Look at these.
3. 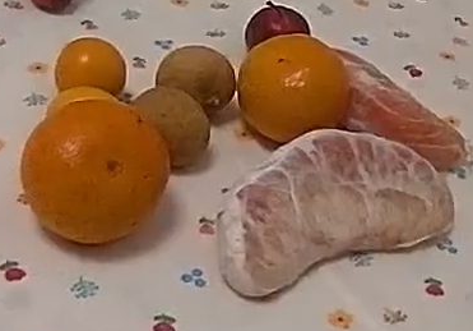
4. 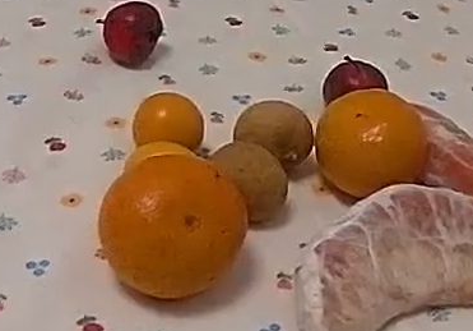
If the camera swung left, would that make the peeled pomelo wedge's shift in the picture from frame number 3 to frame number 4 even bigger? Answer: yes
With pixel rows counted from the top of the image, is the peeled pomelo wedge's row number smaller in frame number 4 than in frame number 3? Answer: no
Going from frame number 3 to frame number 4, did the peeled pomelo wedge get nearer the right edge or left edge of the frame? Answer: right edge
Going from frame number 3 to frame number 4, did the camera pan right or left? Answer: left
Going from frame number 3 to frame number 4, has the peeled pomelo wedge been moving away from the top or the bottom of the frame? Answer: the top
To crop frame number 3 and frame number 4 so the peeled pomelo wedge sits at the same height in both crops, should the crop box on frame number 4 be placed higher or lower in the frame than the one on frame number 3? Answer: lower
